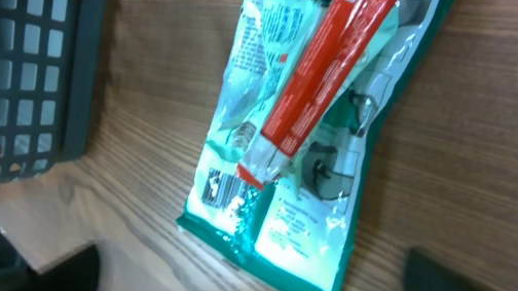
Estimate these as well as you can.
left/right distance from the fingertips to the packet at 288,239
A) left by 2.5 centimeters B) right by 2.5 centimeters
B
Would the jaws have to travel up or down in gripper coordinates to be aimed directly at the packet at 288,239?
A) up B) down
B
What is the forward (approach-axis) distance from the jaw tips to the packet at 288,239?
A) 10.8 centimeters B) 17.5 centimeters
A
